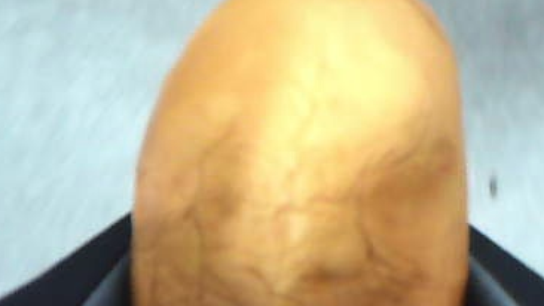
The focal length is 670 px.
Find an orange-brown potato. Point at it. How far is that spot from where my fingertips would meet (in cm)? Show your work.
Where the fingertips would meet: pixel (301, 219), depth ≈ 13.4 cm
Orange-brown potato: pixel (300, 241), depth ≈ 8.1 cm
Ahead = object depth − fingertip depth = 8.1 − 13.4 = -5.3 cm
Right of the fingertips ≈ 0.0 cm
Down from the fingertips ≈ -0.8 cm
Straight-line distance = √(ahead² + right² + down²) = √((-5.3)² + 0.0² + (-0.8)²) = 5.4 cm
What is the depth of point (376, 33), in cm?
9.0
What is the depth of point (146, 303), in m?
0.093
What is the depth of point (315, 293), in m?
0.082
